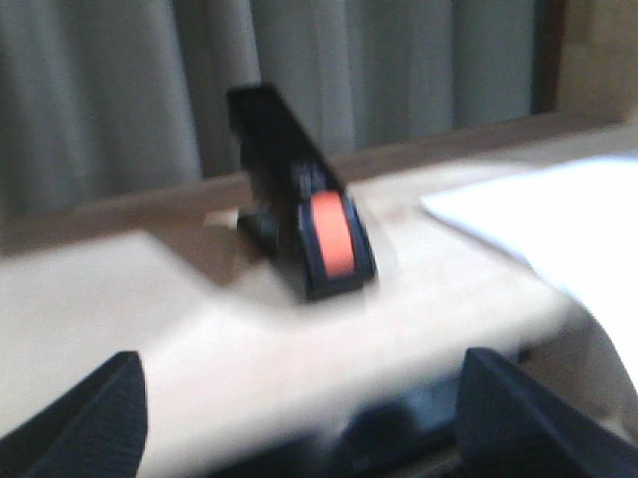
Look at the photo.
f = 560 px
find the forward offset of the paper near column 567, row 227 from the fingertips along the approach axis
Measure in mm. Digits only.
221
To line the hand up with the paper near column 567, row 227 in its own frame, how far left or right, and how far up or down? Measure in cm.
right: 16.6, down: 4.4
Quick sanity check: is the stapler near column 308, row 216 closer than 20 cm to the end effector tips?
yes
